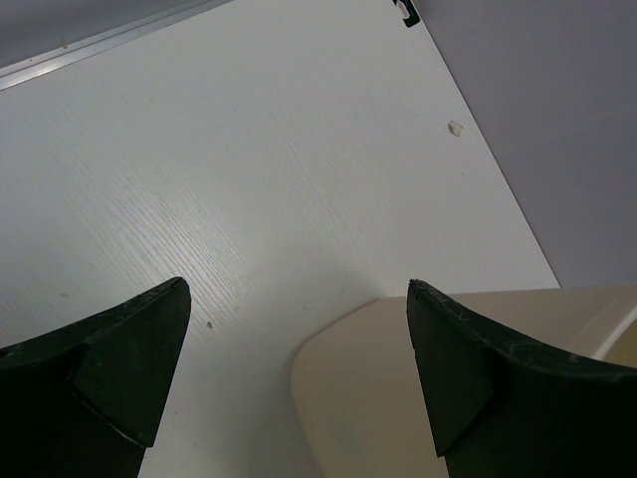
(1) How far is the point at (x=372, y=383) from me, looking through this camera?
Solution: 27.5cm
(2) How far is the point at (x=182, y=388) from me, looking through this camera?
Solution: 34.1cm
(3) How far is the point at (x=445, y=231) from me, looking through this camera?
Solution: 53.2cm
(4) How far is the point at (x=103, y=245) from me, looking through this camera?
Solution: 32.2cm
(5) How far is the point at (x=106, y=324) from me, looking through this camera?
Solution: 9.6cm
(6) How far is the point at (x=387, y=197) from me, looking through this camera?
Solution: 48.6cm
(7) How much distance separates the camera from the point at (x=237, y=68)?
Solution: 40.2cm
